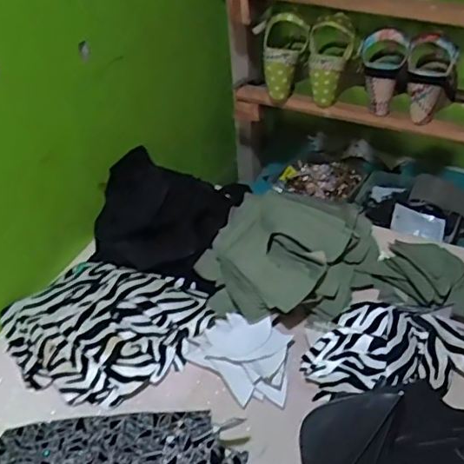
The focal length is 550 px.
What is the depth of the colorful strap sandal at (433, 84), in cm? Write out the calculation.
Opposite edges: (432, 32), (425, 124)
True span ~ 15.9 cm
Span in the image = sqrt((432 - 425)**2 + (124 - 32)**2) = 92 px
Depth = focal length * true span / span in the image = 550 * 15.9 / 92 = 95.1 cm
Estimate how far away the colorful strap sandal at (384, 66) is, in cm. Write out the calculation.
Opposite edges: (396, 29), (373, 113)
True span ~ 14.7 cm
Span in the image = sqrt((396 - 373)**2 + (113 - 29)**2) = 87 px
Depth = focal length * true span / span in the image = 550 * 14.7 / 87 = 92.9 cm
